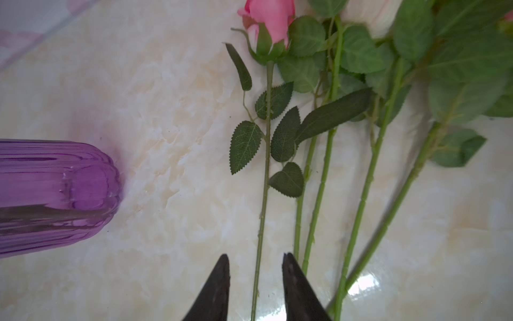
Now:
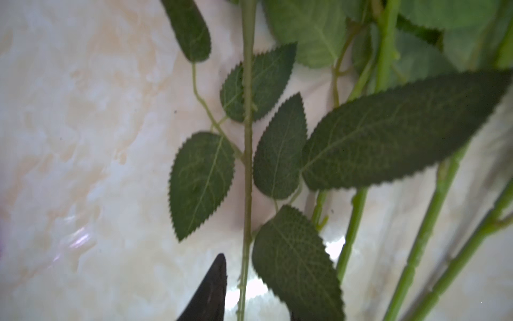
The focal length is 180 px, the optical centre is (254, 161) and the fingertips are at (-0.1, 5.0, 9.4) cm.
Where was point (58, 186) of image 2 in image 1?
[163, 156]
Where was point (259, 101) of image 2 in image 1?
[274, 109]
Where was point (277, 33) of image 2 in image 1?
[284, 77]
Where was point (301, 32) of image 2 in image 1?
[295, 76]
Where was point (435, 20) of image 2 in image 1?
[359, 69]
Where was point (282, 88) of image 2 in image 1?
[286, 103]
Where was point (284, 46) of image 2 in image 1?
[287, 83]
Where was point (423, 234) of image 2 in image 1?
[368, 179]
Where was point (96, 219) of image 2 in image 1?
[181, 176]
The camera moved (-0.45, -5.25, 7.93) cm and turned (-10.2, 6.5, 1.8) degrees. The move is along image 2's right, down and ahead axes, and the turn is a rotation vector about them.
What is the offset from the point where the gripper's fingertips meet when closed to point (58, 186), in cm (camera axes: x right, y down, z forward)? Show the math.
Match in image 1: (163, 156)
Lens distortion: small
Without the rotation = (163, 156) rotated by (10.2, -6.5, -1.8) degrees = (133, 125)
Disparity in x = 133 - 58 = 75 px
Pixels from centre = 133 - 254 = -121 px
Depth = (focal length · move right - pixels from centre · move ahead) / disparity = (180 · (-0.45) - (-121) · 7.93) / 75 = (-81 - (-959.53)) / 75 = 878.53 / 75 = 11.7 cm
Right of the camera ≈ -12.9 cm
Down from the camera ≈ 1.5 cm
From the fingertips = (right, down, depth) - fingertips = (-12.9, 1.5, 11.7) - (-0.1, 5.0, 9.4) = (-12.8, -3.5, 2.3) cm
Between the fingers? no
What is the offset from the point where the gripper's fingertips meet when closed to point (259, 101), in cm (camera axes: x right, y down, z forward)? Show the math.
Match in image 1: (274, 109)
Lens distortion: small, but non-square pixels can throw off triangulation
Estimated depth ≈ 9.5 cm
Right of the camera ≈ 0.2 cm
Down from the camera ≈ -2.9 cm
From the fingertips = (right, down, depth) - fingertips = (0.2, -2.9, 9.5) - (-0.1, 5.0, 9.4) = (0.3, -7.9, 0.1) cm
Between the fingers? no
